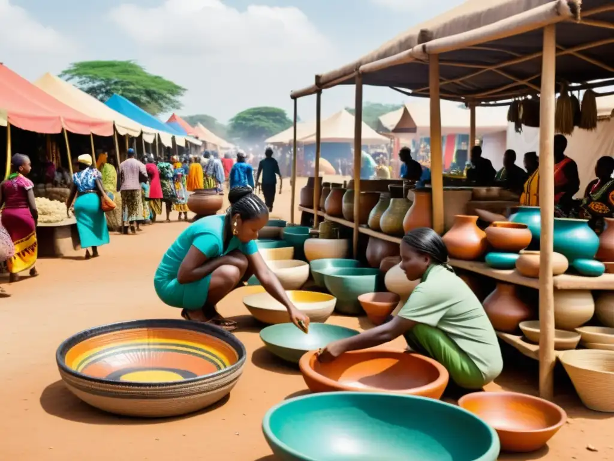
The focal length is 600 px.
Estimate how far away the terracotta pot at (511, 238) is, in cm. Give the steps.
Opposite edges: (484, 231), (532, 238)
True size ≈ 31.9 cm
Apparent size = √((532 - 484)² + (238 - 231)²) = 49 px
Distance = focal length · true size / apparent size = 600 · 31.9 / 49 = 390.6 cm
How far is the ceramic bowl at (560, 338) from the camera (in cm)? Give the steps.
Opposite edges: (518, 325), (578, 343)
True size ≈ 37.8 cm
Apparent size = √((578 - 518)² + (343 - 325)²) = 63 px
Distance = focal length · true size / apparent size = 600 · 37.8 / 63 = 360.0 cm
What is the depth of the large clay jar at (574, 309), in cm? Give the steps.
Opposite edges: (554, 309), (594, 309)
True size ≈ 24.7 cm
Apparent size = 594 - 554 = 40 px
Distance = focal length · true size / apparent size = 600 · 24.7 / 40 = 370.5 cm
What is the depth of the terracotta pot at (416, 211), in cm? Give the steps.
Opposite edges: (416, 188), (416, 228)
True size ≈ 33.1 cm
Apparent size = 228 - 188 = 40 px
Distance = focal length · true size / apparent size = 600 · 33.1 / 40 = 496.5 cm
